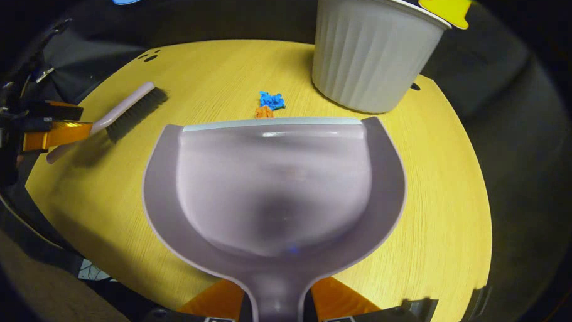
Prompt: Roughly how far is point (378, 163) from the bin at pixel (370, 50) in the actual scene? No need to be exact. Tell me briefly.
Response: About 17 centimeters, straight-line.

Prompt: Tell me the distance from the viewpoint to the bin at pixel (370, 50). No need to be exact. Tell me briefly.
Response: 21 centimeters.

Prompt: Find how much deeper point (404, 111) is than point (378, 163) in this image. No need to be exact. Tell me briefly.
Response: About 17 centimeters further away.

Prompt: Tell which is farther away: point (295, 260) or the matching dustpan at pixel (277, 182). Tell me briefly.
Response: Probably the matching dustpan at pixel (277, 182).

